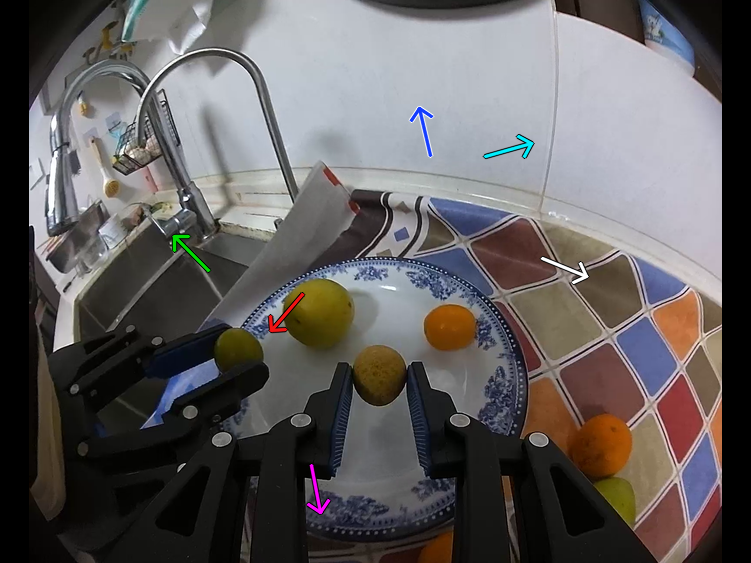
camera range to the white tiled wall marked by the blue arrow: 20.4 cm
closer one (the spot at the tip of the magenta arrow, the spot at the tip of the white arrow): The spot at the tip of the magenta arrow
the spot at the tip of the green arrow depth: 33.2 cm
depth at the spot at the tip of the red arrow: 20.5 cm
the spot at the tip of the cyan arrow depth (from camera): 17.8 cm
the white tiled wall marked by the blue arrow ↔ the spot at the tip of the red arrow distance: 24.0 cm
